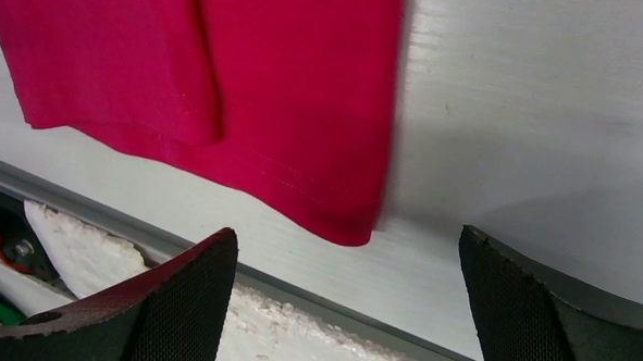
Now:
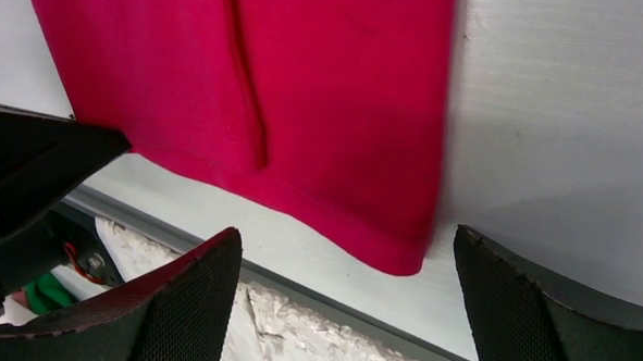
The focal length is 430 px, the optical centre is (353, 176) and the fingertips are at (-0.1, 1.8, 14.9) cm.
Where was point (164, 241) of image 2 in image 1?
[101, 225]
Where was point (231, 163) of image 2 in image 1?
[184, 135]
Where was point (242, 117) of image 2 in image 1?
[198, 85]
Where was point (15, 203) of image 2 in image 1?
out of view
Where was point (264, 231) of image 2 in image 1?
[208, 209]
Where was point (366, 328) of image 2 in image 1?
[306, 305]
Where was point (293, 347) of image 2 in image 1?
[234, 328]
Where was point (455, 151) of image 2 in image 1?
[402, 135]
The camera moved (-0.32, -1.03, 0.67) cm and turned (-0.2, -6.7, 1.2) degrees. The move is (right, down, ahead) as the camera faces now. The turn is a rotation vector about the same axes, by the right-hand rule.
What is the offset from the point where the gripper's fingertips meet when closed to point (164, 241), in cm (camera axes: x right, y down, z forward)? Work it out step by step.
Match in image 1: (101, 225)
Lens distortion: small
Without the rotation = (101, 225) rotated by (0.2, 6.7, -1.2) degrees = (166, 225)
Parallax in y = 225 − 241 = -16 px
Pixels from centre = 225 − 176 = 49 px
Depth = (focal length × move down − pixels from centre × move ahead) ÷ parallax = (430 × (-1.03) − 49 × 0.67) ÷ (-16) = (-442.9 − 32.83) ÷ (-16) = -475.73 ÷ (-16) = 29.7 cm
Right of the camera = (x − centre x) × depth ÷ focal length = (164 − 353) × 29.7 ÷ 430 = -13.1 cm
Down from the camera = (y − centre y) × depth ÷ focal length = (241 − 176) × 29.7 ÷ 430 = 4.5 cm
From the fingertips = (right, down, depth) − fingertips = (-13.1, 4.5, 29.7) − (-0.1, 1.8, 14.9) = (-13.0, 2.7, 14.8) cm
Between the fingers? no
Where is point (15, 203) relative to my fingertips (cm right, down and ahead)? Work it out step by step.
Match in image 1: out of view, so can't triangulate
Depth by eye ≈ 20.7 cm
Right of the camera ≈ -16.5 cm
Down from the camera ≈ 1.3 cm
From the fingertips = (right, down, depth) − fingertips = (-16.5, 1.3, 20.7) − (-0.1, 1.8, 14.9) = (-16.4, -0.5, 5.8) cm
Between the fingers? no
